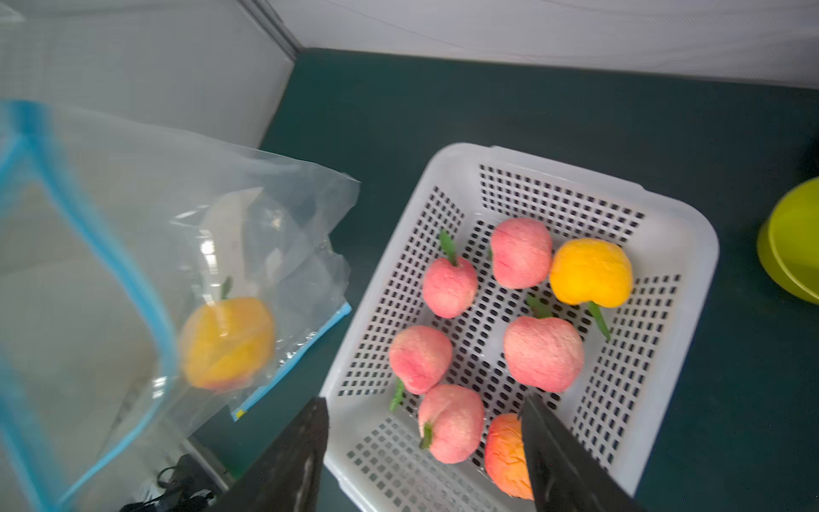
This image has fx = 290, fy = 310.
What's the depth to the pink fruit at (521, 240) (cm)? Roughly 30.0 cm from the viewpoint.
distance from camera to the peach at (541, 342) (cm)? Depth: 27.3 cm.
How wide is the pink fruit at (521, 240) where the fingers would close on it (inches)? Just about 2.4 in.
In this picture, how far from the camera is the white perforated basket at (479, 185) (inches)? It's 13.6 in away.
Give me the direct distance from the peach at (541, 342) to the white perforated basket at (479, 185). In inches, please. Close to 6.9 in.
